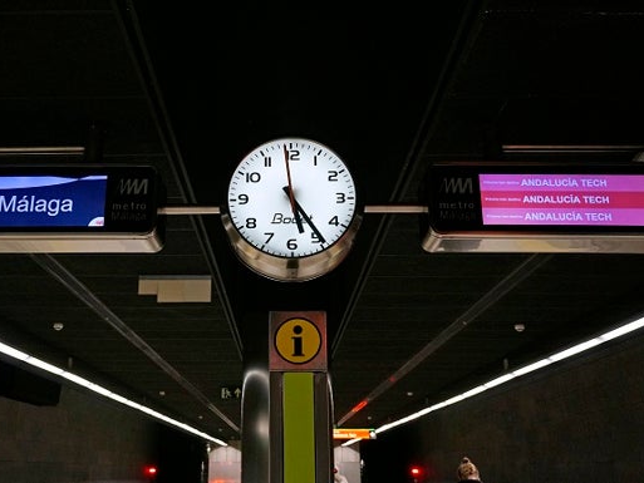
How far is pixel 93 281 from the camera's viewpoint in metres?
6.26

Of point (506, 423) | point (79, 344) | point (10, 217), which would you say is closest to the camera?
point (10, 217)

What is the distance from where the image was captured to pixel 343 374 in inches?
487

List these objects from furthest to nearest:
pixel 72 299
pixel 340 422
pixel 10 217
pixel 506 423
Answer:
pixel 340 422, pixel 506 423, pixel 72 299, pixel 10 217

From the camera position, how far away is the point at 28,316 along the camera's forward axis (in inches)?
300

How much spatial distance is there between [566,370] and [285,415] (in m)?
7.02

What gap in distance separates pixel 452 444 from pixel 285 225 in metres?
14.4

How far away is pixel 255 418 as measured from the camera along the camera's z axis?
4638 mm

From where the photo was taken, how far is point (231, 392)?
1054 cm

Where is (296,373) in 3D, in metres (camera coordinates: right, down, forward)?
(-0.13, 0.67, 3.41)

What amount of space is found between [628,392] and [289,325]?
5466 mm

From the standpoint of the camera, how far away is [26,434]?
9.85 m

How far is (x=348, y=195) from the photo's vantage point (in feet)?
9.67

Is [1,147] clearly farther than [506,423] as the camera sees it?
No

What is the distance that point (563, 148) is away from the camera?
3.31 metres

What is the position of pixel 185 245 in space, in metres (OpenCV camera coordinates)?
(-1.11, 0.03, 5.37)

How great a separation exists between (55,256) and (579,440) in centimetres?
701

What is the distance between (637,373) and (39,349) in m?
7.43

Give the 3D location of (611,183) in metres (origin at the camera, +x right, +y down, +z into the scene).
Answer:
(1.26, -0.25, 2.94)

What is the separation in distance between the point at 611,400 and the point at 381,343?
3035mm

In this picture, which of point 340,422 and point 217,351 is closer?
point 217,351

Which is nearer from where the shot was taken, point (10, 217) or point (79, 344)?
point (10, 217)

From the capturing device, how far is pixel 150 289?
20.1 feet
